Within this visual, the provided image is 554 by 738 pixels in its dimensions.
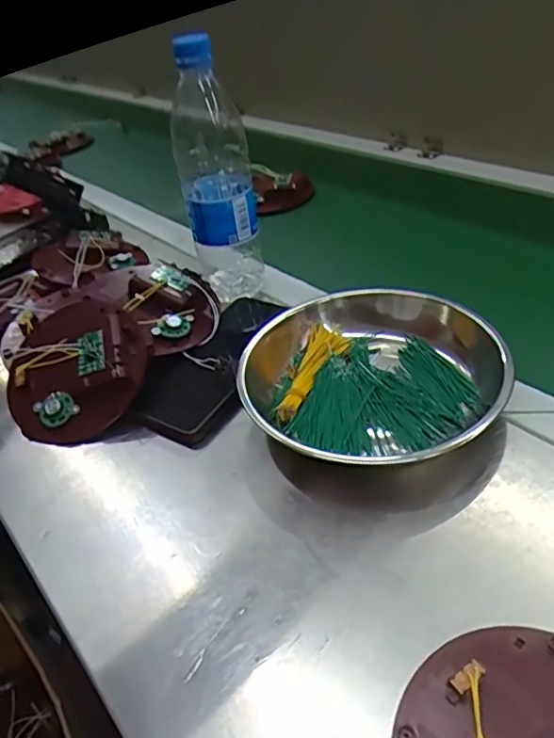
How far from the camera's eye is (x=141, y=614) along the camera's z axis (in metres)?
0.333

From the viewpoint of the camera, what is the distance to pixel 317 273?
0.856 m

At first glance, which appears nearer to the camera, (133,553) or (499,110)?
(133,553)

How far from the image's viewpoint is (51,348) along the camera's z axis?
45.9cm

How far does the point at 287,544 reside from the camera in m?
0.351

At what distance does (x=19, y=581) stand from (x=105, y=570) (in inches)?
43.55

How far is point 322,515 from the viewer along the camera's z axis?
36.7 cm

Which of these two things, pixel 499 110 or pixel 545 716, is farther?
pixel 499 110

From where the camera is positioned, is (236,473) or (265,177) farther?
(265,177)

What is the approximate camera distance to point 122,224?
852 mm

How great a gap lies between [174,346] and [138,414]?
0.241 ft

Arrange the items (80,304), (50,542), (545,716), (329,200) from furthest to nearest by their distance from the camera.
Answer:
(329,200) > (80,304) > (50,542) > (545,716)

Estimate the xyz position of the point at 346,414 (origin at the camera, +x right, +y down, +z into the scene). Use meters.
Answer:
(0.049, 0.032, 0.400)

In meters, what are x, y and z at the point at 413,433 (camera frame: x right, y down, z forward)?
(0.094, 0.045, 0.389)

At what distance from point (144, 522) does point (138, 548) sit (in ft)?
0.055

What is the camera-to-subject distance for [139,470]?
399 millimetres

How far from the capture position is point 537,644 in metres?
0.271

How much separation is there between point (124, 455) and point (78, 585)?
10.2 cm

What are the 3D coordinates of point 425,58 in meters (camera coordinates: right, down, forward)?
(0.219, -0.458, 0.831)

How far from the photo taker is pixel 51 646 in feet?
3.603

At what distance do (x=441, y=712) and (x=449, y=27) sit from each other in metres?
0.839

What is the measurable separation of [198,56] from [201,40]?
1.1 centimetres

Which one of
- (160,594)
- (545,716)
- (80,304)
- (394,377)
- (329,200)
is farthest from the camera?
(329,200)
